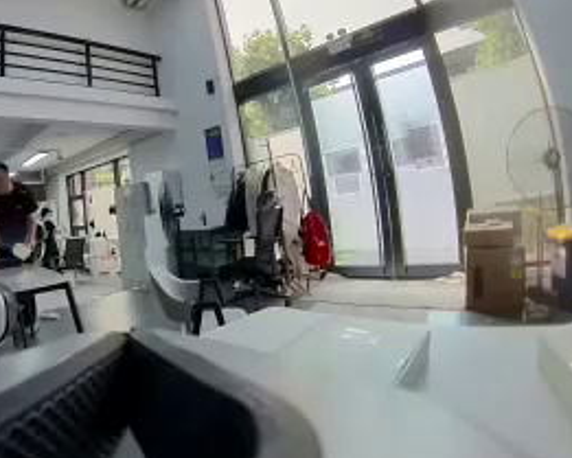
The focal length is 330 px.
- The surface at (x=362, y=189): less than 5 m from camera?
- yes
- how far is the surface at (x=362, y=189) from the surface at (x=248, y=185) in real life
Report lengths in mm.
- about 1303 mm
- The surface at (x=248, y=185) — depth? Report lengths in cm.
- about 404.8 cm
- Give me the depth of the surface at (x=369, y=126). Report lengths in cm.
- about 382.6 cm
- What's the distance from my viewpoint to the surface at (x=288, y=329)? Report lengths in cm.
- about 95.7 cm
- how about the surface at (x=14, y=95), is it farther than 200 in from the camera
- no
